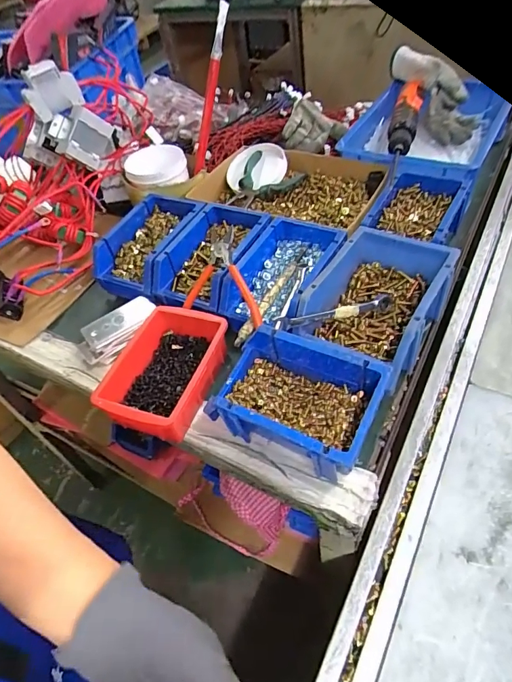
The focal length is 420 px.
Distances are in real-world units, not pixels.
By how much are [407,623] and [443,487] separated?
0.123 meters

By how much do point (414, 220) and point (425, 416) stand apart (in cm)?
26.1

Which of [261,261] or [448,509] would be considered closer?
[448,509]

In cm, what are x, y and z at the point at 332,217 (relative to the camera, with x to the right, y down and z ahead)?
(10.9, -17.7, 60.2)

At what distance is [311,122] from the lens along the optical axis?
711 millimetres

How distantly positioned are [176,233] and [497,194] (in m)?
0.503

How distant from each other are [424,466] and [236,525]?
0.413 meters

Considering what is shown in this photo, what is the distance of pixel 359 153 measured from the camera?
0.629m

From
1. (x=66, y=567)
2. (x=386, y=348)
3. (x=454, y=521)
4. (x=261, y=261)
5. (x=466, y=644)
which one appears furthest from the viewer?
(x=261, y=261)

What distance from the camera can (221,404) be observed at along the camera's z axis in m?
0.385

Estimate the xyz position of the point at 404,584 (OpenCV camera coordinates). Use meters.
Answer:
(0.129, 0.211, 0.364)

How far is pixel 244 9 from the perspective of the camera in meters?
1.469

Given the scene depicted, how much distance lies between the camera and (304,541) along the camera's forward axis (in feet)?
2.255

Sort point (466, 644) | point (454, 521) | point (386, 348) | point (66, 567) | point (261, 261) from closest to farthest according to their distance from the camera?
point (66, 567) < point (466, 644) < point (454, 521) < point (386, 348) < point (261, 261)

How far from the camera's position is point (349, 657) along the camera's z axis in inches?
13.41

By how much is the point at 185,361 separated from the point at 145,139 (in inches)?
16.36

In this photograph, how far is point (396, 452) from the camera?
434 millimetres

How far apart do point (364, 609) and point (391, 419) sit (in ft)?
0.569

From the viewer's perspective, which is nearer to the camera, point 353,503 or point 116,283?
point 353,503

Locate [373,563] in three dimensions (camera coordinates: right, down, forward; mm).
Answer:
(104, 198, 373)

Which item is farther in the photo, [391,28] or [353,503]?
[391,28]

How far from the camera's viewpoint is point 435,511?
39.5cm

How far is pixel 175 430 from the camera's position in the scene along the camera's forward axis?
0.413 metres
